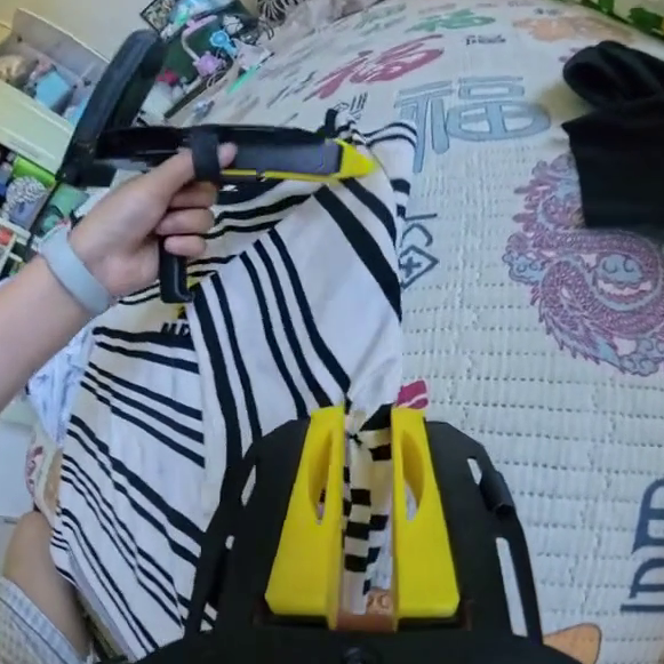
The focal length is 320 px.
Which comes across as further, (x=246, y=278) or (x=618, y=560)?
(x=246, y=278)

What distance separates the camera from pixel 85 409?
0.378 metres

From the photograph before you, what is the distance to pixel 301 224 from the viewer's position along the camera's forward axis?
25.5cm

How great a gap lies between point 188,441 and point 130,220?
163 mm

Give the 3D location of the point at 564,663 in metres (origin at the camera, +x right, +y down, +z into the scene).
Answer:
(0.039, 0.053, 0.024)

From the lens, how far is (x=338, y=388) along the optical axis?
0.174m

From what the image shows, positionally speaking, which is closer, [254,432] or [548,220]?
[548,220]

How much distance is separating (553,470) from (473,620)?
9.6 cm

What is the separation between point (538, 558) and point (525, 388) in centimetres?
7.8

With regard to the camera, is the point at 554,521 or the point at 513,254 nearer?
the point at 554,521

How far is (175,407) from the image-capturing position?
0.254 m

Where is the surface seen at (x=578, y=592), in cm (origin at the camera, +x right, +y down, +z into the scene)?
(10.4, 10.2, 7.7)

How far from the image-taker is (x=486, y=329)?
0.494ft

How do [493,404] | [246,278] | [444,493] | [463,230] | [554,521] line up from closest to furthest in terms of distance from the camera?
[444,493] < [554,521] < [493,404] < [463,230] < [246,278]

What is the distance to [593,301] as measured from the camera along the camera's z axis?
12.8cm

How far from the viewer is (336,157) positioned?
0.208m

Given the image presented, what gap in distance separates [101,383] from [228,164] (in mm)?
338

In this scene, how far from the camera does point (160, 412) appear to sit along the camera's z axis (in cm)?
26.4

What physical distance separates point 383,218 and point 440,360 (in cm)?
10.4

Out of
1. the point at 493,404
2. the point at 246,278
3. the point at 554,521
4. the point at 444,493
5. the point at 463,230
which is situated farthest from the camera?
the point at 246,278

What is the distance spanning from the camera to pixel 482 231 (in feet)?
0.576

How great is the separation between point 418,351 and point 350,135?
0.225m

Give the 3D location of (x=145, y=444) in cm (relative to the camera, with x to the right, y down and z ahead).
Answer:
(-17.6, 9.3, 26.0)
